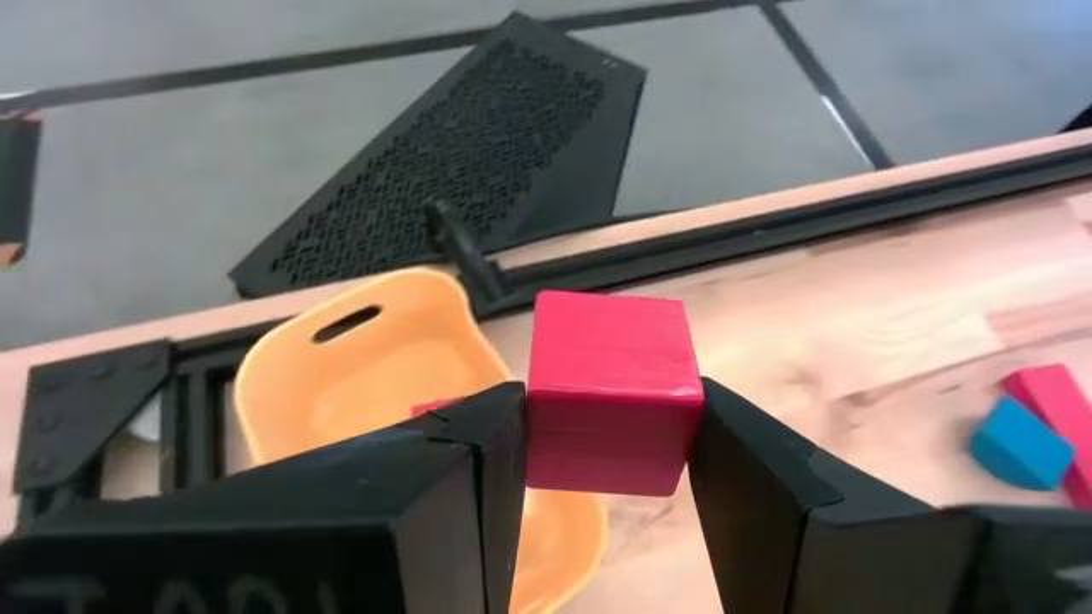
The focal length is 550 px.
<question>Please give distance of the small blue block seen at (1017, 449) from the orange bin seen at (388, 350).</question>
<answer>The distance is about 0.322m.</answer>
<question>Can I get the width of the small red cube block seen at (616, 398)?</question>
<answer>I'd put it at 0.030m.</answer>
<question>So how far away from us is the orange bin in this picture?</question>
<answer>The depth is 0.285m.</answer>
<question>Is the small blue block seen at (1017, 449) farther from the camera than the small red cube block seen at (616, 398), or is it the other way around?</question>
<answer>I'd go with the small blue block.</answer>
